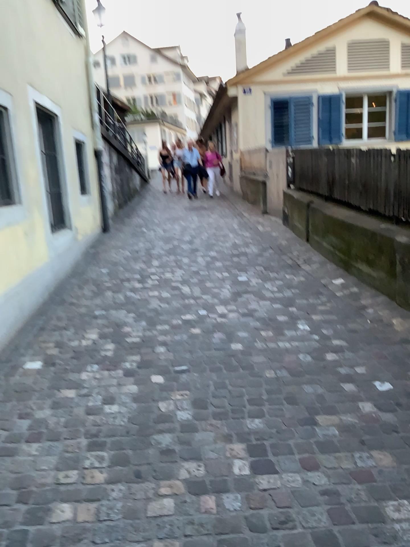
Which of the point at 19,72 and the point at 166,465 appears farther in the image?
the point at 19,72

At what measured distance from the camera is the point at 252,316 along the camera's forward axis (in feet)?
12.6

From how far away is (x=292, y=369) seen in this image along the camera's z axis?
9.47ft

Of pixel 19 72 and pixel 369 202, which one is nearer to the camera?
pixel 19 72

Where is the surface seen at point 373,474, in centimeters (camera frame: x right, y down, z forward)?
(73, 88, 194)

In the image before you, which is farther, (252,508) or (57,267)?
(57,267)

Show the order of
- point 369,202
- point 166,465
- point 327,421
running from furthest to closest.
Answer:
point 369,202 > point 327,421 > point 166,465

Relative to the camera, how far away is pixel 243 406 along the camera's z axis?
247 cm

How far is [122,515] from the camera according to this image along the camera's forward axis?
1733 millimetres

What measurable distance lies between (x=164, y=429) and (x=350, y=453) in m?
0.89

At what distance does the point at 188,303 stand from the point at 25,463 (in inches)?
91.0

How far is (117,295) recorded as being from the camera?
14.7ft

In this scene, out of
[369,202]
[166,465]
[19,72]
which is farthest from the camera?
[369,202]

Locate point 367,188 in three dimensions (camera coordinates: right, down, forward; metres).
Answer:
(1.61, -0.78, 4.46)

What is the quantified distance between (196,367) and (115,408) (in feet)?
2.10

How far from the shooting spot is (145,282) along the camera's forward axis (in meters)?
4.90

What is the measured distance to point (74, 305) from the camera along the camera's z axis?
420 cm

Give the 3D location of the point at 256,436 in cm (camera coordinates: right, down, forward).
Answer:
(25, 82, 221)

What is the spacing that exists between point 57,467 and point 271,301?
8.60 ft

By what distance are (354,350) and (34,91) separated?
367 cm

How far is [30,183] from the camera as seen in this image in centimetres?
395

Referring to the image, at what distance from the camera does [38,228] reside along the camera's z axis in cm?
407

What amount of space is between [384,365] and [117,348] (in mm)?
1806
